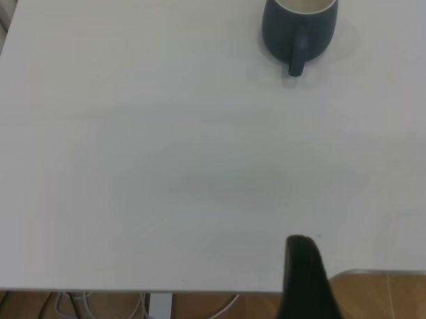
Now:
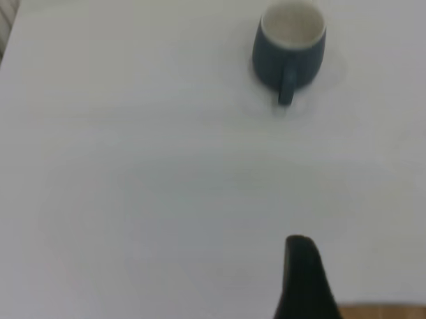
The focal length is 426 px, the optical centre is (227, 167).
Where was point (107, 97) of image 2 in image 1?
[114, 68]
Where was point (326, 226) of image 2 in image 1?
[338, 196]
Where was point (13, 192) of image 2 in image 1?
[20, 161]
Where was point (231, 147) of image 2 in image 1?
[240, 118]
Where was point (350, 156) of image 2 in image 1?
[363, 127]
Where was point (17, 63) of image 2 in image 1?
[24, 35]
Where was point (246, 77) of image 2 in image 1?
[255, 48]
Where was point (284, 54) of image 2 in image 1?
[295, 20]
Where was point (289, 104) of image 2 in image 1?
[300, 75]
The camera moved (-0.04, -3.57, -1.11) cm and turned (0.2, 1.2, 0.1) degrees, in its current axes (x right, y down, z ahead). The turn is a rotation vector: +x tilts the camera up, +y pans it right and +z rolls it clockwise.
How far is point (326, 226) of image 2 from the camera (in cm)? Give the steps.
In image 1: (338, 196)
Lens distortion: small
With the camera's turn undone = (338, 196) rotated by (-0.2, -1.2, -0.1) degrees = (329, 197)
Parallax in y = 197 - 226 = -29 px
Pixels from centre = 197 - 167 = 30 px
Depth = (focal length · move down - pixels from centre · move ahead) / parallax = (426 · (-3.57) - 30 · (-1.11)) / (-29) = (-1520.82 - (-33.3)) / (-29) = -1487.52 / (-29) = 51.3 cm
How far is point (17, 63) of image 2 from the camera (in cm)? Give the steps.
In image 1: (24, 35)
Lens distortion: small
With the camera's turn undone = (24, 35) rotated by (-0.2, -1.2, -0.1) degrees = (13, 36)
Parallax in y = 36 - 63 = -27 px
Pixels from centre = 36 - 167 = -131 px
Depth = (focal length · move down - pixels from centre · move ahead) / parallax = (426 · (-3.57) - (-131) · (-1.11)) / (-27) = (-1520.82 - 145.41) / (-27) = -1666.23 / (-27) = 61.7 cm
